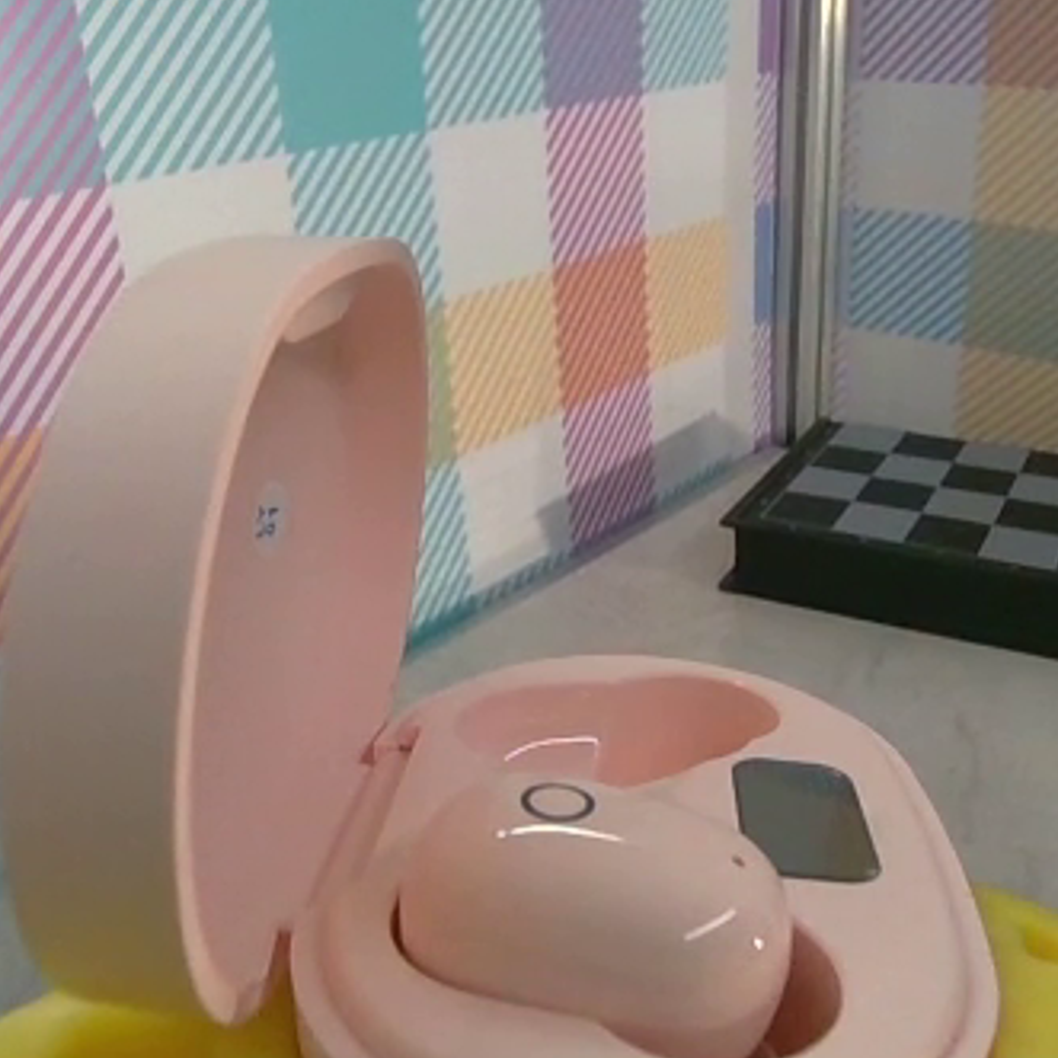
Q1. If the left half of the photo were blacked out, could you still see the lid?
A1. no

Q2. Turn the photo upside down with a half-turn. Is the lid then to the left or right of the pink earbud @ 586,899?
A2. right

